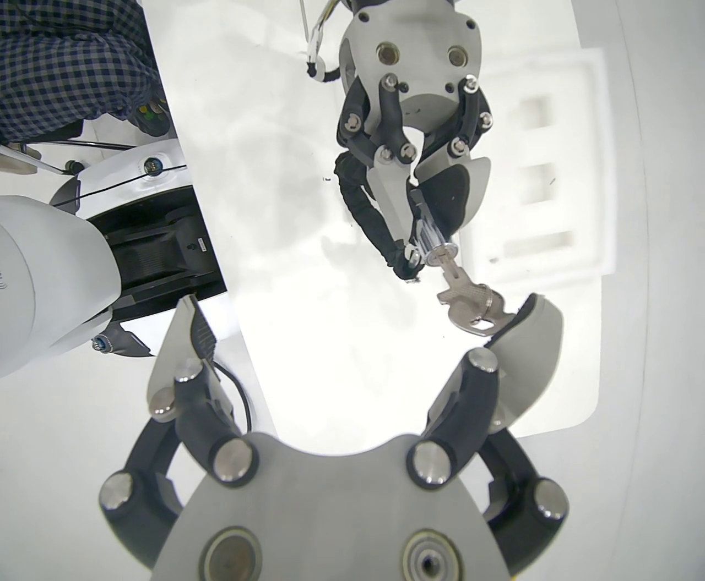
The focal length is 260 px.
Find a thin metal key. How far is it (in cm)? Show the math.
Location: (471, 303)
Edge pixels: (449, 319), (477, 284)
Size in pixels = √((477 − 449)² + (319 − 284)²) = 45 px
Actual size ≈ 2.0 cm
Distance from the camera = focal length × actual size ÷ size in pixels = 260 × 2.0 ÷ 45 = 11.6 cm
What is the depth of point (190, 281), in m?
0.766
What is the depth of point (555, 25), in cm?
31.3
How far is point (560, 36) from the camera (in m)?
0.315
